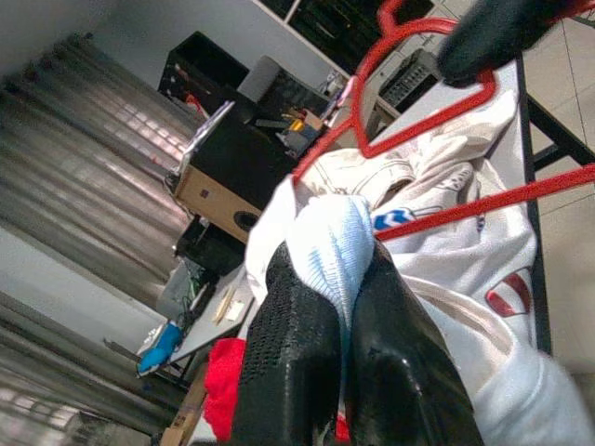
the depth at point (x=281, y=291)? about 66 mm
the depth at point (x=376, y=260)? about 75 mm
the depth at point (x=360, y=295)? about 67 mm
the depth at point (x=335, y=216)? about 73 mm
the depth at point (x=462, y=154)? about 416 mm
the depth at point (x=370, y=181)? about 431 mm
